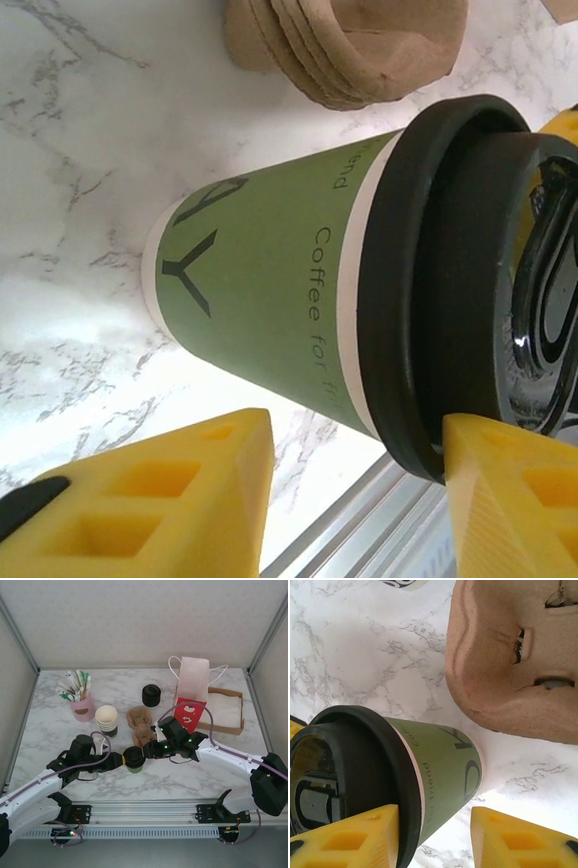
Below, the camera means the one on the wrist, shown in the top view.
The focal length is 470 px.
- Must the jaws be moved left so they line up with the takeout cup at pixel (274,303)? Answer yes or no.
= Yes.
